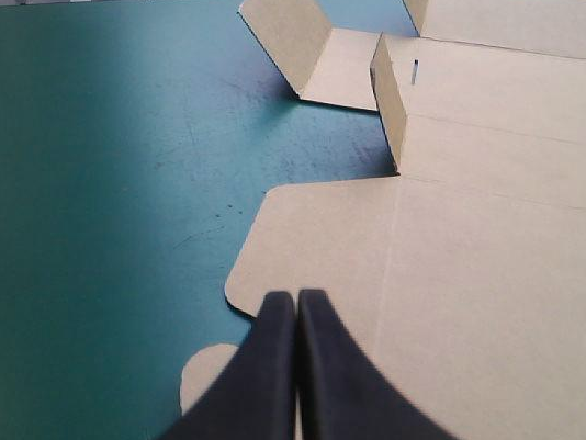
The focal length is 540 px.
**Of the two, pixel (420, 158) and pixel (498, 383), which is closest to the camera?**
Pixel (498, 383).

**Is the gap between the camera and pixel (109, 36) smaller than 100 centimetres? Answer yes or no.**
Yes.

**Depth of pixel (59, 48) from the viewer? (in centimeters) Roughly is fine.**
58 centimetres.

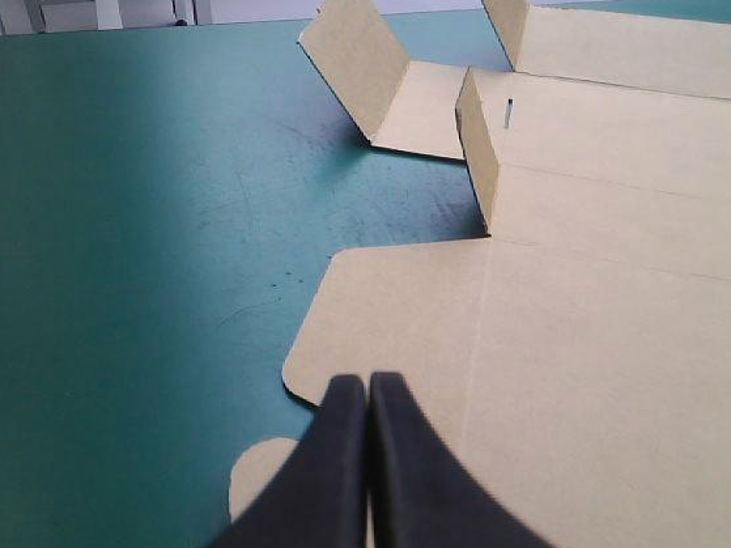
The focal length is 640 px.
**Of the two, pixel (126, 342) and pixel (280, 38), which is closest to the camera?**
Pixel (126, 342).

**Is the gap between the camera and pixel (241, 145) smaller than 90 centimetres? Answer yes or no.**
Yes.

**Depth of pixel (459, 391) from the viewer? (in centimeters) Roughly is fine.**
34 centimetres.

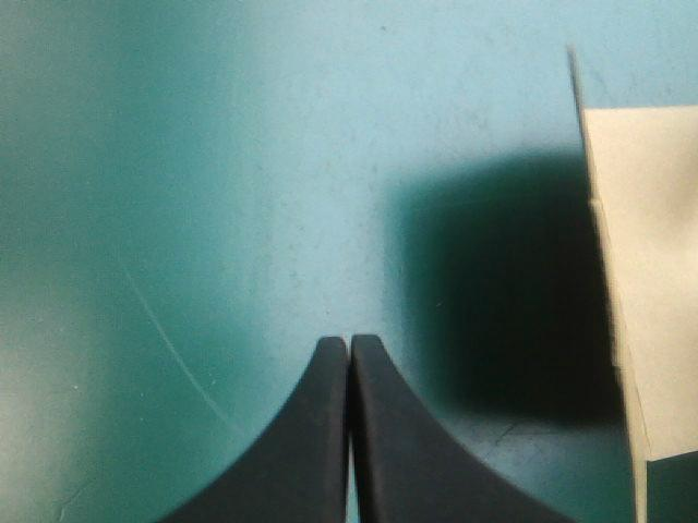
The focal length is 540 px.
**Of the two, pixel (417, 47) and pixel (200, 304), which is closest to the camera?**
Pixel (200, 304).

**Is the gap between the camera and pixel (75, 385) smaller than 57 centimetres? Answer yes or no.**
Yes.

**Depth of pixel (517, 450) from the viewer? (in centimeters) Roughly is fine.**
29 centimetres.

